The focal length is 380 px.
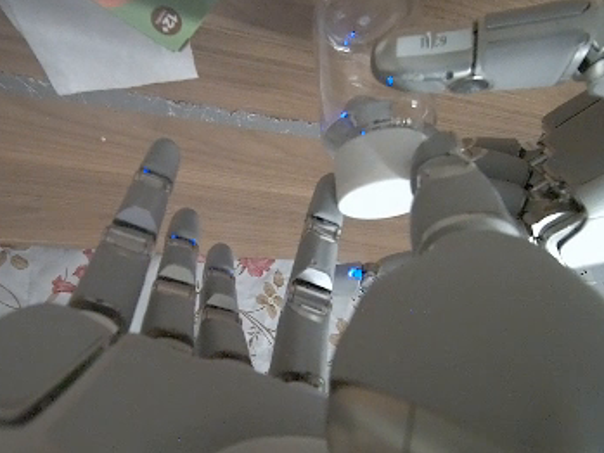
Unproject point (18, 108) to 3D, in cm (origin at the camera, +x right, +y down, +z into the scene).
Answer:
(-22.0, -8.4, 29.1)

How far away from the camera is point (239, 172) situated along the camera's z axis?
400 millimetres

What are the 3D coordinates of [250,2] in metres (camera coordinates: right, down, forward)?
(-0.034, -0.130, 0.258)

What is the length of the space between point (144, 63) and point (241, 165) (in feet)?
0.45

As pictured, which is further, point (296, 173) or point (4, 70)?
point (296, 173)

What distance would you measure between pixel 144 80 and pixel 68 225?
24.1 cm

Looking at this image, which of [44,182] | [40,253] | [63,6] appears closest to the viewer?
[63,6]

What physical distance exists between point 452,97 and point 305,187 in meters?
0.16

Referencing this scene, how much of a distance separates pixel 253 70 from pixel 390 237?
1.168 ft

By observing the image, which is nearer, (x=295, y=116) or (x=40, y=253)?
(x=295, y=116)

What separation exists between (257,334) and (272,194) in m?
0.21

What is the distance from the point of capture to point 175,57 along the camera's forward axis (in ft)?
0.90

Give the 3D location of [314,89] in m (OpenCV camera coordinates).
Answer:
(0.008, -0.101, 0.326)

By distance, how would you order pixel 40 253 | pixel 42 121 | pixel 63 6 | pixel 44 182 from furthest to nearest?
pixel 40 253
pixel 44 182
pixel 42 121
pixel 63 6

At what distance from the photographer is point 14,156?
13.06 inches

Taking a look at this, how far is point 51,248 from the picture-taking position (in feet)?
1.57

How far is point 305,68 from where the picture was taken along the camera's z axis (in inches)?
12.08

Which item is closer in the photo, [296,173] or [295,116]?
[295,116]

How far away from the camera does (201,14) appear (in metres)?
0.15

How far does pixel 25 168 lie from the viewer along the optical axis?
1.137 ft

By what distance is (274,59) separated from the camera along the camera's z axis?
29.6 centimetres

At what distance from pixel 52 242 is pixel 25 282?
5.7 centimetres

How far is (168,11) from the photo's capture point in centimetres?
15.1
